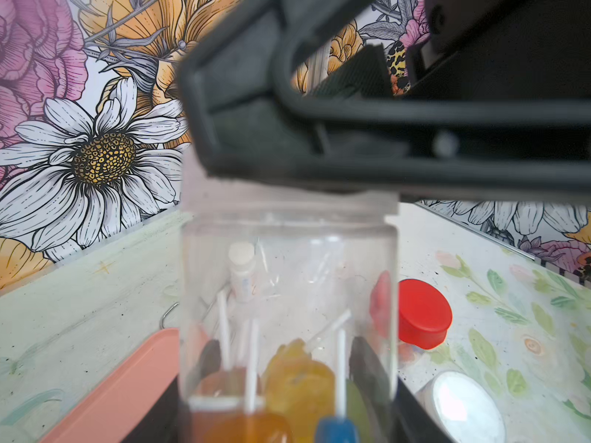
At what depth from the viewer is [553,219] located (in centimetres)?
53.5

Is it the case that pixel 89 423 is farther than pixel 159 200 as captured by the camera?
No

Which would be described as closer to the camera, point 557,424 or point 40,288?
point 557,424

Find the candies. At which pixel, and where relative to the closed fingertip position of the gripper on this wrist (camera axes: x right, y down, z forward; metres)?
(297, 380), offset (0.003, -0.020, -0.050)

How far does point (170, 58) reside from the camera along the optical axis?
44.1 centimetres

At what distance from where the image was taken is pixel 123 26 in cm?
37.2

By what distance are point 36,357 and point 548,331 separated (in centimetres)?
73.6

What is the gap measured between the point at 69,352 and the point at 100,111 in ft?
1.129

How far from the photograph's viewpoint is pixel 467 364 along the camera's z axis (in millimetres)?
358

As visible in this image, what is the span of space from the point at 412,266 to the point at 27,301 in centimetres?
64.1

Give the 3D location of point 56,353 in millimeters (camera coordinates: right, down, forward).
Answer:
(-318, 164, 324)

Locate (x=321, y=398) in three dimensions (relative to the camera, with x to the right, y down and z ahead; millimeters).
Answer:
(7, 42, 65)

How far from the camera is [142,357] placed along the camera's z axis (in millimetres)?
326

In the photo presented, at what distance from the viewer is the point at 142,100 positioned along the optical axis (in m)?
0.438

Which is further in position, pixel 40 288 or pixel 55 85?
pixel 40 288

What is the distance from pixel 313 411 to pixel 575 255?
74.5cm

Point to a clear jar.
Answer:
(287,276)

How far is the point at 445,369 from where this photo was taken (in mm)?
351

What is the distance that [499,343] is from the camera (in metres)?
0.384
